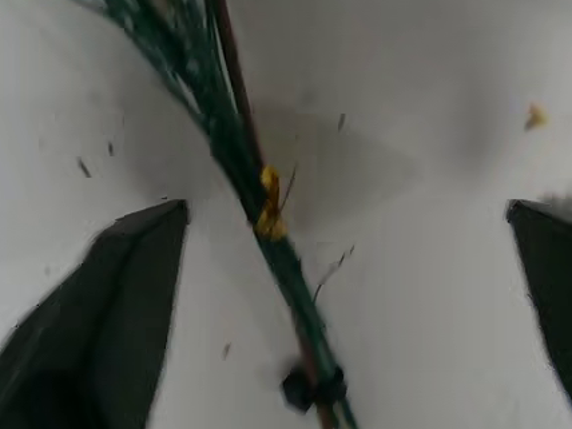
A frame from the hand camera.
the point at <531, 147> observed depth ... 11.9 centimetres.
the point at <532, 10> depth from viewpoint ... 10.9 centimetres.
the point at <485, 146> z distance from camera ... 11.7 centimetres.
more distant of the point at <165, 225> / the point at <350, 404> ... The point at <350, 404>.
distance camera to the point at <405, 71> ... 10.9 centimetres.
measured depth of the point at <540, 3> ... 10.8 centimetres.
